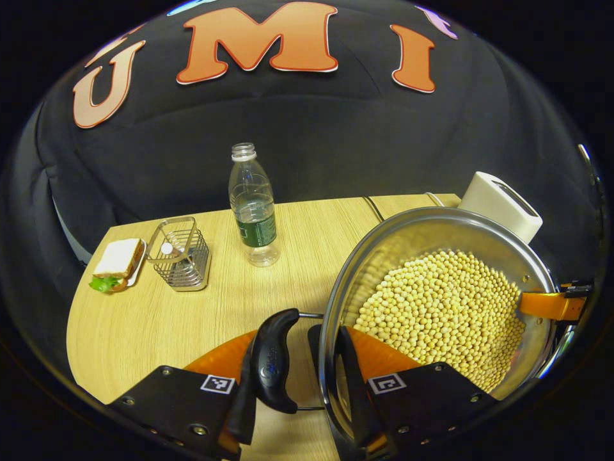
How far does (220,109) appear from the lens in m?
0.342

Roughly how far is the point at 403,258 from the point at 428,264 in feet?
0.104

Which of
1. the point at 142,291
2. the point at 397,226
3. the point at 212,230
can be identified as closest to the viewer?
the point at 397,226

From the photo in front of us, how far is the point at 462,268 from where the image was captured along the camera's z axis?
6.72 inches

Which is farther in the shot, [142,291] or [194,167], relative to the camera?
[194,167]

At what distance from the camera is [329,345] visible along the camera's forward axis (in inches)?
3.78

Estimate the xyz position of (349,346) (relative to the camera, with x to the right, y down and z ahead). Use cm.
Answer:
(2.5, 7.4, 9.7)

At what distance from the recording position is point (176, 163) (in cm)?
42.1

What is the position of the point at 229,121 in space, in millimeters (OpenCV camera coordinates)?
(-168, -274, 370)

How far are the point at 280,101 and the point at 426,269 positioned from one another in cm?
43.3

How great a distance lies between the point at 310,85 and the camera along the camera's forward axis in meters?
0.330

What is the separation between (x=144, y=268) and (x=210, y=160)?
1.069ft

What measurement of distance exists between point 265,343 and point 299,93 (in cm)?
47.2

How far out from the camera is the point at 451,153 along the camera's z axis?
51.2 cm

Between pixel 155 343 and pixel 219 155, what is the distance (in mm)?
469

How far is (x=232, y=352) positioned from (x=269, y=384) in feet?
0.104

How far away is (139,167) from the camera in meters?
0.389

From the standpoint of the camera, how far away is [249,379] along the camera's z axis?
2.61 inches

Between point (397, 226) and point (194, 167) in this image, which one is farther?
point (194, 167)

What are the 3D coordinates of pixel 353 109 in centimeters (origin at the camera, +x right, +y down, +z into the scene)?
(11.0, -31.6, 38.6)

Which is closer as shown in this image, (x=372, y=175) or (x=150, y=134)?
(x=150, y=134)

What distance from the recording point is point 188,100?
301 millimetres

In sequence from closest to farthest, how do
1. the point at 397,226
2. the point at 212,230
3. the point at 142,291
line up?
the point at 397,226 → the point at 142,291 → the point at 212,230
